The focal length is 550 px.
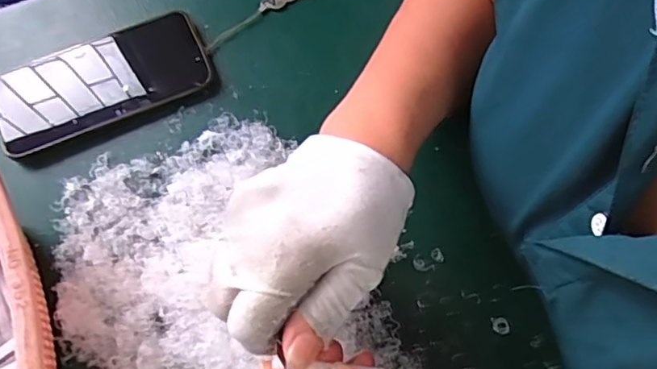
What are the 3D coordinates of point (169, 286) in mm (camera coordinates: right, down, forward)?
(-100, 65, 355)

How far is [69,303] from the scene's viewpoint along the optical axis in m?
0.365

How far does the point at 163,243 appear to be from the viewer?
1.239ft

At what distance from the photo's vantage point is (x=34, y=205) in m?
0.413

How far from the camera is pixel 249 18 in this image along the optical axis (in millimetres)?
459

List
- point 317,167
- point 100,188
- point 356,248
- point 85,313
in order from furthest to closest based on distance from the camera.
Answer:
point 100,188 > point 85,313 > point 317,167 > point 356,248

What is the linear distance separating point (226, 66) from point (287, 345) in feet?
0.854

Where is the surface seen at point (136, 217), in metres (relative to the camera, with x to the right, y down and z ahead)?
(-0.134, 0.023, 0.394)

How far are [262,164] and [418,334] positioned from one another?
162 mm

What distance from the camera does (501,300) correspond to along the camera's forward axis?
372mm

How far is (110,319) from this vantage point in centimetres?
36.8

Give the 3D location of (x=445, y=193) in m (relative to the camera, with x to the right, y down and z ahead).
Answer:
(0.085, 0.007, 0.392)

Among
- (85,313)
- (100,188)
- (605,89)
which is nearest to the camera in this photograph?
(605,89)

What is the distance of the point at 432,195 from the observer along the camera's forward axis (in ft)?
1.284

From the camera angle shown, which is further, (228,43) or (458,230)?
(228,43)

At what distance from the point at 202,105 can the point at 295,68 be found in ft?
0.263

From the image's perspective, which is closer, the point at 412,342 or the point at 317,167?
the point at 317,167

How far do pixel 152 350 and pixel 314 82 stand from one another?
0.758 ft

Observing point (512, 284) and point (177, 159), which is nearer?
point (512, 284)

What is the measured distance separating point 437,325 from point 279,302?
0.156 m

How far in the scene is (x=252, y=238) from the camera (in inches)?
10.62

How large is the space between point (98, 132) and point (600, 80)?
34.7 centimetres

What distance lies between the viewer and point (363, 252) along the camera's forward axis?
26.5 centimetres
